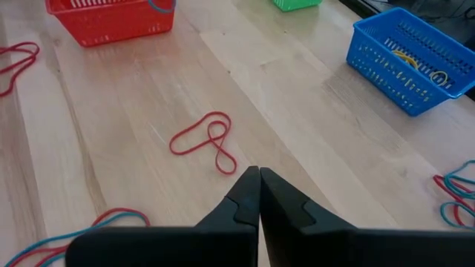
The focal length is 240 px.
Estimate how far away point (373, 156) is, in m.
0.278
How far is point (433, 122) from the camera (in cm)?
31.8
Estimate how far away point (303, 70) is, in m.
0.345
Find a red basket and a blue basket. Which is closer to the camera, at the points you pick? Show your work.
Red basket: at (101, 21), depth ≈ 29.6 cm
Blue basket: at (393, 30), depth ≈ 37.4 cm
Depths: 29.6 < 37.4
Closer: red basket
